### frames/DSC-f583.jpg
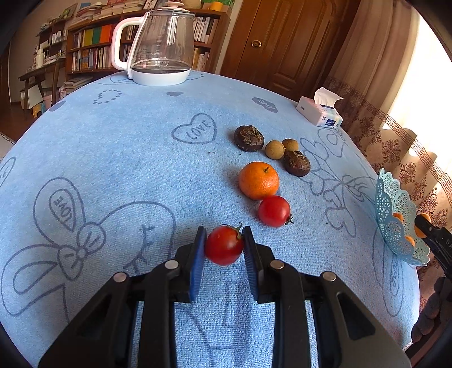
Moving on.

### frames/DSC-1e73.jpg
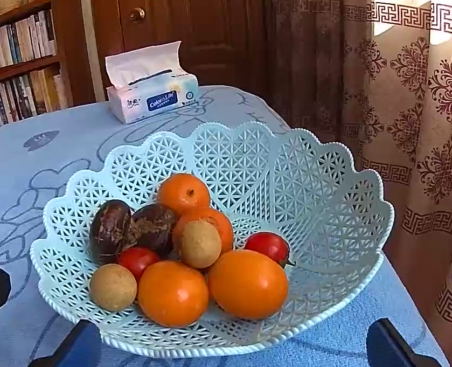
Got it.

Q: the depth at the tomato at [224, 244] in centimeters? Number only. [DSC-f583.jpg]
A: 10.5
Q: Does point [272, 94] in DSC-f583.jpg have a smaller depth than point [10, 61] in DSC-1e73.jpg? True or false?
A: true
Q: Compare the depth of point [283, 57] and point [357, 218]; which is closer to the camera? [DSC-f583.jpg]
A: point [357, 218]
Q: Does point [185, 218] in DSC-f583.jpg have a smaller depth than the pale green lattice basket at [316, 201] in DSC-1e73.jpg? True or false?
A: true
